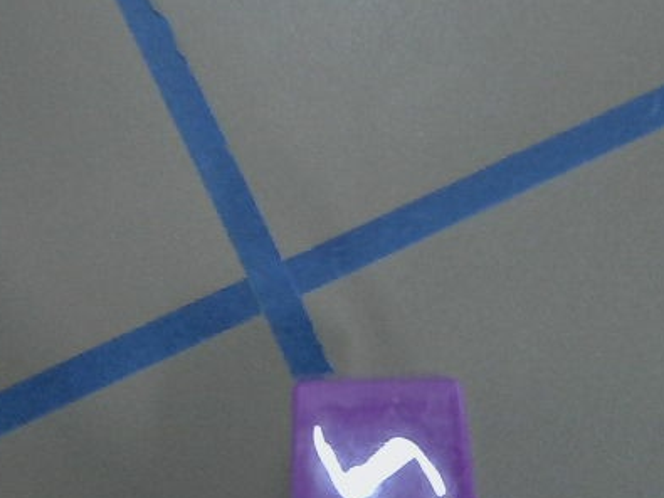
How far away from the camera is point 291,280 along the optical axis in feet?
0.649

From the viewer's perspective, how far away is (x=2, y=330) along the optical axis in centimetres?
19.6

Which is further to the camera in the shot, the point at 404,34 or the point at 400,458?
the point at 404,34

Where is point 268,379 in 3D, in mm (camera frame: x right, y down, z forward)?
(-16, 32, 195)

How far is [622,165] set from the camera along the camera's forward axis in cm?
20.2

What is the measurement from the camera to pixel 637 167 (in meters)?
0.202

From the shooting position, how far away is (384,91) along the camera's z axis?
0.204 meters

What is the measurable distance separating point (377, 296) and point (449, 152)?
0.138ft

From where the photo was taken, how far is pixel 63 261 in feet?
0.650

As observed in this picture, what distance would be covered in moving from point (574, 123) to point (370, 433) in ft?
0.336

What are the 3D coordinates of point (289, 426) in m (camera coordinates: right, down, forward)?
(-0.010, 0.044, 0.194)

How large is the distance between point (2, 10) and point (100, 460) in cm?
12.0

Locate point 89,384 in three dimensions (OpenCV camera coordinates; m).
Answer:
(-0.060, 0.034, 0.194)

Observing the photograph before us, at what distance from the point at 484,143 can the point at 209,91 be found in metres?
0.073

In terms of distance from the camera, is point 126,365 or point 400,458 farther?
point 126,365

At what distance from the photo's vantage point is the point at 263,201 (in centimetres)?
20.1

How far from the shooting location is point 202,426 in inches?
7.62

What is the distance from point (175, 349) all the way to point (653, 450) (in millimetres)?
120

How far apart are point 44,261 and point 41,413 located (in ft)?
0.123

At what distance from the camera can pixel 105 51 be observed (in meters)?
0.205

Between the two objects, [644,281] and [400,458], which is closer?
[400,458]
